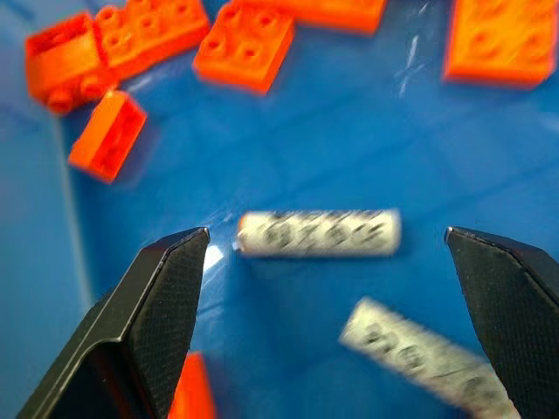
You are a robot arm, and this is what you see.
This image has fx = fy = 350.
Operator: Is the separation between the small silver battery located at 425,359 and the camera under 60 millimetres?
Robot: no
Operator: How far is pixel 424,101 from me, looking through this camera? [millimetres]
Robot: 130 millimetres
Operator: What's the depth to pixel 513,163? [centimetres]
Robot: 11.9 centimetres
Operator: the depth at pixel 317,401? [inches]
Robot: 4.0 inches
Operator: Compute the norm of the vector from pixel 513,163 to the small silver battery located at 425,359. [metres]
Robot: 0.075 metres
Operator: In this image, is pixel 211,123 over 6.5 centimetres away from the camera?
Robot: yes
